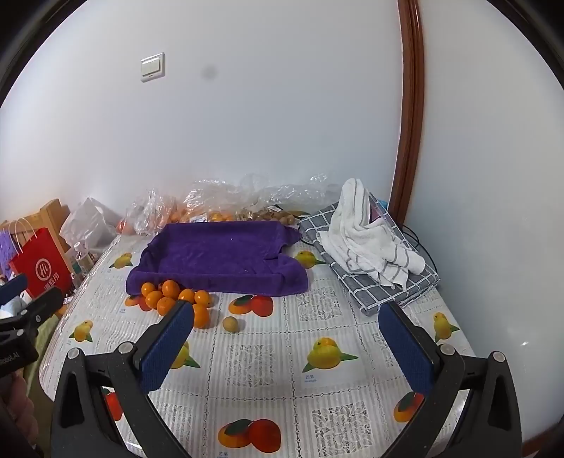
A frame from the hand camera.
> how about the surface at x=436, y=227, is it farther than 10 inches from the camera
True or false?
true
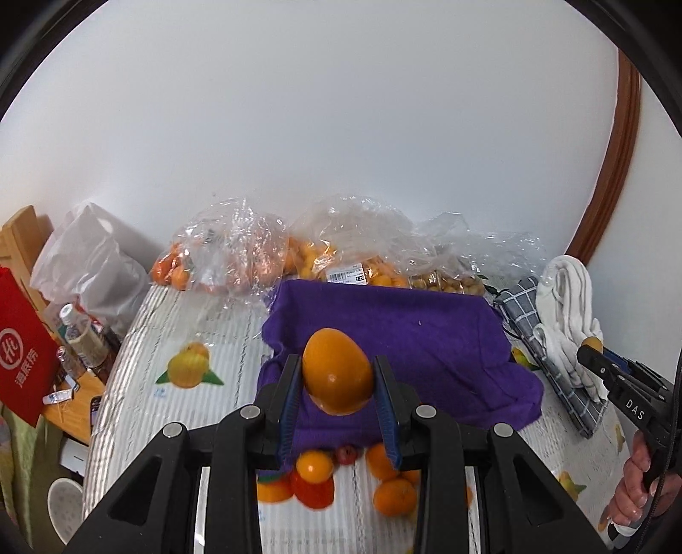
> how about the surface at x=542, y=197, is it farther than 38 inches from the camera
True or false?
false
